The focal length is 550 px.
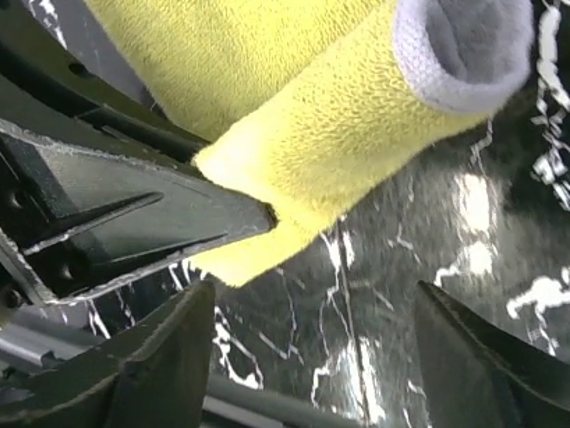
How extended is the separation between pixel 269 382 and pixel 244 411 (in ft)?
0.14

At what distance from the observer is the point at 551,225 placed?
15.6cm

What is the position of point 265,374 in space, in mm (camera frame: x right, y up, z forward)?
(-9, -79, 269)

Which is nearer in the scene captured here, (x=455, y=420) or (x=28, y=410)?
(x=28, y=410)

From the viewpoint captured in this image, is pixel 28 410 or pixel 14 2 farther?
pixel 14 2

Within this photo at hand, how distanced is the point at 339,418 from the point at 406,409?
4.0cm

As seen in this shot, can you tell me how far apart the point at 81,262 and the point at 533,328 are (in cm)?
15.5

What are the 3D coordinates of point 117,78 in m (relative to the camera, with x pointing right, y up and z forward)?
(-0.075, 0.061, 0.252)

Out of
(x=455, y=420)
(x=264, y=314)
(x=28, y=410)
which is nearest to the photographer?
(x=28, y=410)

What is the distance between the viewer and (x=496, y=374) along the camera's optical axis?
3.25 inches

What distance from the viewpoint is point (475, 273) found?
6.98 inches

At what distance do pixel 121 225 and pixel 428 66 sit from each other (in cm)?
11.3

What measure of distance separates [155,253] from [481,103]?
11.6 centimetres

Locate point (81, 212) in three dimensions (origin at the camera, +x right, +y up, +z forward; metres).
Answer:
(-0.066, 0.000, 0.183)

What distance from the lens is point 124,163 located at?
0.17 metres

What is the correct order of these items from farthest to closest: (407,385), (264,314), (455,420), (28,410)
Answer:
(264,314) > (407,385) > (455,420) > (28,410)

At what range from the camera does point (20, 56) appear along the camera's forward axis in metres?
0.18

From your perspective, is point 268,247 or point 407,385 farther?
point 407,385

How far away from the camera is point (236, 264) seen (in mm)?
200

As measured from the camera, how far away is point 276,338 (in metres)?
0.25

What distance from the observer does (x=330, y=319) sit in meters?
0.23

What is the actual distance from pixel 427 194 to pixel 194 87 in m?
0.10

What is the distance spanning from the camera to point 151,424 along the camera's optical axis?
9.5cm
